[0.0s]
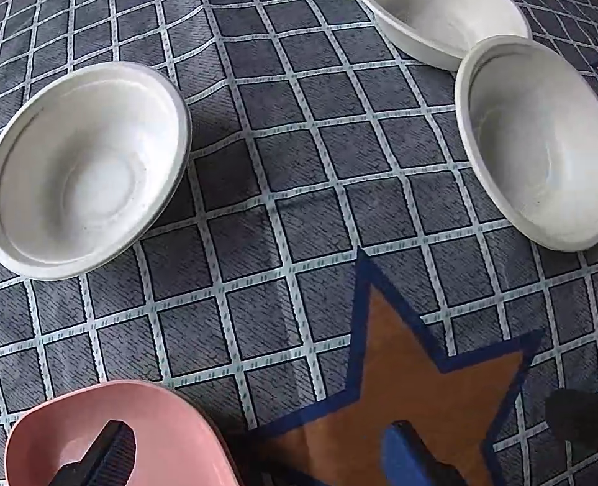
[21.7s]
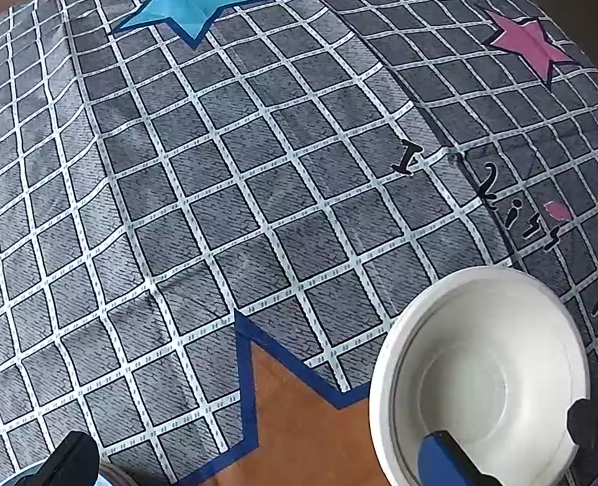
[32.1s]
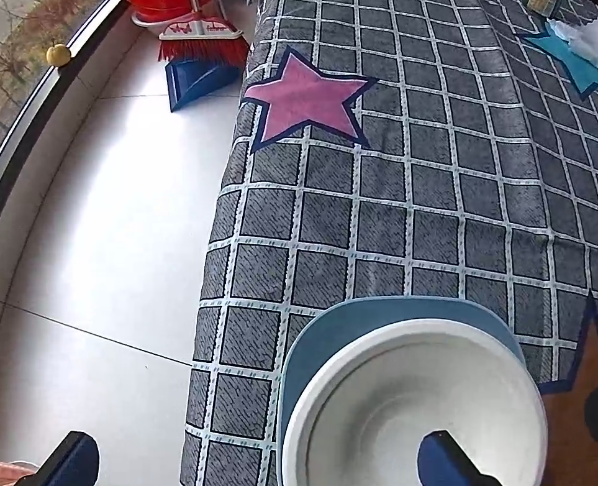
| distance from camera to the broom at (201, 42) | 102.6cm |
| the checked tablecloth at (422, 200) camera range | 26.4cm |
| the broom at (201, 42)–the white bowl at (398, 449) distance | 116.4cm |
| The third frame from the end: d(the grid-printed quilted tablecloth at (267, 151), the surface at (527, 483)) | 28.5cm |
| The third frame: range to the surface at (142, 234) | 92.5cm |
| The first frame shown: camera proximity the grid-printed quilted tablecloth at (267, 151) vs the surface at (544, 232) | The surface at (544, 232) |
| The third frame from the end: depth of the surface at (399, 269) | 22.2cm |
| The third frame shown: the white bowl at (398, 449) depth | 19.4cm |
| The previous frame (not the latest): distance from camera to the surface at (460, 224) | 22.1cm |
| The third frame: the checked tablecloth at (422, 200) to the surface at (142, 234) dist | 82.1cm |
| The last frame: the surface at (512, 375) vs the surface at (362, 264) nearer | The surface at (512, 375) |
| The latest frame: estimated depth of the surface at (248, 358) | 22.7cm |
